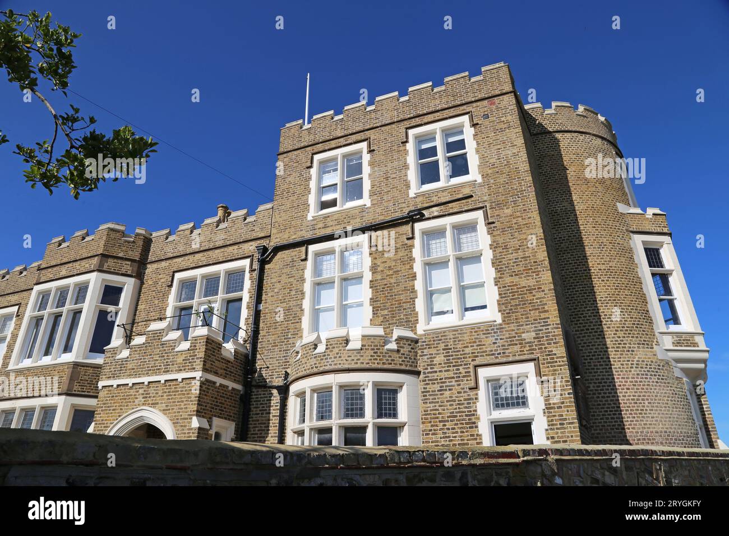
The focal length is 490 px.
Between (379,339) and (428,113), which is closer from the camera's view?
(379,339)

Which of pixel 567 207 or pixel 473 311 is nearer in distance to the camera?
pixel 473 311

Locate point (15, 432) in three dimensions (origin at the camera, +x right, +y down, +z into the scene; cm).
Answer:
(-232, 109, 323)

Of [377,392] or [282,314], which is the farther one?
[282,314]

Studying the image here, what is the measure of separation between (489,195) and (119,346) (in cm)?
981

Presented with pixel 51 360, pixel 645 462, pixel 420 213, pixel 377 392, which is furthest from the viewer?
pixel 51 360

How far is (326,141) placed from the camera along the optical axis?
14703 millimetres

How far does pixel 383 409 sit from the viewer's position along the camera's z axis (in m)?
10.2

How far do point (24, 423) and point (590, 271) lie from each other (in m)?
16.5

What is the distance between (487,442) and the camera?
942 cm

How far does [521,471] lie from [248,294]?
10.4 m

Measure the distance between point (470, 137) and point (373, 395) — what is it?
7197 millimetres

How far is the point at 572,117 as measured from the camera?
14.7 meters

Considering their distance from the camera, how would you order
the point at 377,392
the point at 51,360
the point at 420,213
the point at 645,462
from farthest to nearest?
the point at 51,360 → the point at 420,213 → the point at 377,392 → the point at 645,462

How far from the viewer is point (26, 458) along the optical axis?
3.06m

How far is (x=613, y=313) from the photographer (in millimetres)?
11742

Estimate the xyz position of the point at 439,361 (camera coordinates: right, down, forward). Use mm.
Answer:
(1629, 2016, 10531)

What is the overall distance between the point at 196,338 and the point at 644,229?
38.7 ft

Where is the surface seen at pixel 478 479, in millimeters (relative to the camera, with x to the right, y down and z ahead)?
(1062, 1970, 4539)

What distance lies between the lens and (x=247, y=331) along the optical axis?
43.0 ft

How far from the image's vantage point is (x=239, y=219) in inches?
611

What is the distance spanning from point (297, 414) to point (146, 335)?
418cm

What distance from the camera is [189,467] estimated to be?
3652mm
